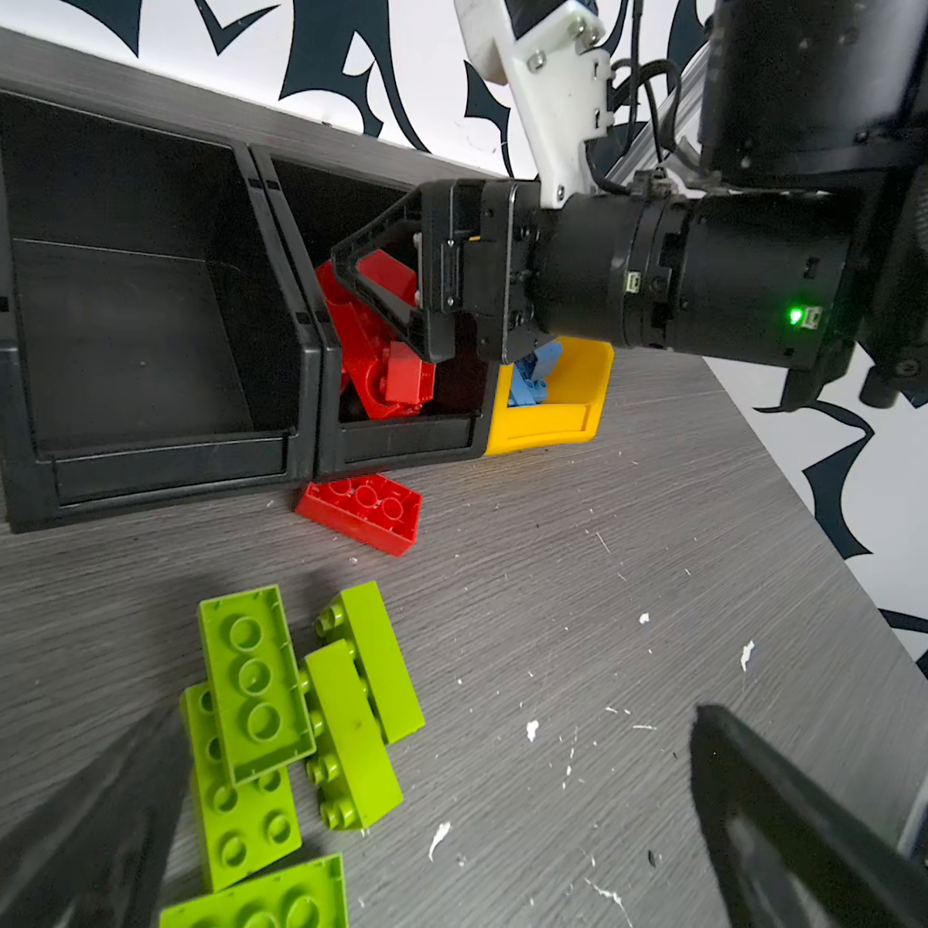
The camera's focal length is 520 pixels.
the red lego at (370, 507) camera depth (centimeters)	28.1
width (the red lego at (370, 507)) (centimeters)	3.5
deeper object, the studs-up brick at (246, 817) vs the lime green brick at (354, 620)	lime green brick
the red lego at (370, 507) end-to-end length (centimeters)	6.1
